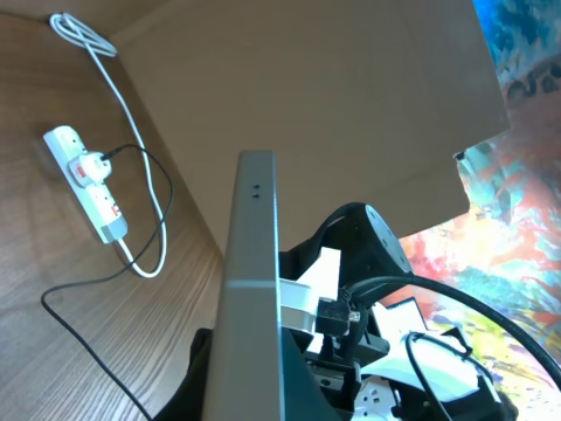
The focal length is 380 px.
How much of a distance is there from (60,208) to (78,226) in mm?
40

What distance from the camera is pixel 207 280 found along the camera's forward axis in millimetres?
924

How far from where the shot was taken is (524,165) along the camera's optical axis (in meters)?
2.421

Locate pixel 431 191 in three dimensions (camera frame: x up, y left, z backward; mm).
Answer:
(49, -379, -984)

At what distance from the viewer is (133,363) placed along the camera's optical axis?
22.69 inches

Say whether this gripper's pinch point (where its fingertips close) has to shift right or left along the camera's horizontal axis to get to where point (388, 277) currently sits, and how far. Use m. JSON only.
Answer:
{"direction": "right", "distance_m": 0.079}

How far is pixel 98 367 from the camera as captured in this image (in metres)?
0.508

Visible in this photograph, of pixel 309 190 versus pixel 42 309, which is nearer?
pixel 42 309

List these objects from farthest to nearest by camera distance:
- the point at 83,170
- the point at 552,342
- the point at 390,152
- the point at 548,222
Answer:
1. the point at 552,342
2. the point at 548,222
3. the point at 390,152
4. the point at 83,170

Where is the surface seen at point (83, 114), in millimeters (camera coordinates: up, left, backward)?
(183, 374, -691)

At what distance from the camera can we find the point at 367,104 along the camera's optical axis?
3.037ft

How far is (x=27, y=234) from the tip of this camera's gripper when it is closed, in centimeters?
50.3

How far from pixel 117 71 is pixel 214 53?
237 millimetres

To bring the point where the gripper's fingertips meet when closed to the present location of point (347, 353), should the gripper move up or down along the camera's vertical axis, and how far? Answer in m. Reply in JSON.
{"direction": "down", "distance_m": 0.075}

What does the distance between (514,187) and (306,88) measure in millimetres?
2089

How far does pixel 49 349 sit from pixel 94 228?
214 mm

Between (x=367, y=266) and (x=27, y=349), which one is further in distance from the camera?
(x=27, y=349)

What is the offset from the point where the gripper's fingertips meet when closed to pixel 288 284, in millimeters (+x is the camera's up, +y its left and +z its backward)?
(-1, -11, -83)

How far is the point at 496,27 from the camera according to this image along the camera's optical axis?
2237 mm

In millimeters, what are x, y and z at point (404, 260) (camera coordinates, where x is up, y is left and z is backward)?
(-36, -91, -285)

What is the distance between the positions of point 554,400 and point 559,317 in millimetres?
564

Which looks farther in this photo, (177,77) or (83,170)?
(177,77)

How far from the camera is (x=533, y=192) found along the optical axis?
2.458 m

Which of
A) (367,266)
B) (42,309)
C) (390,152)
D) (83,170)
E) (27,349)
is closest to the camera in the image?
(367,266)

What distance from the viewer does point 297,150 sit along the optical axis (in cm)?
96.6

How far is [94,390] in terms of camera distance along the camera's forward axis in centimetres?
48.7

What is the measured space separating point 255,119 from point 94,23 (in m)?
0.418
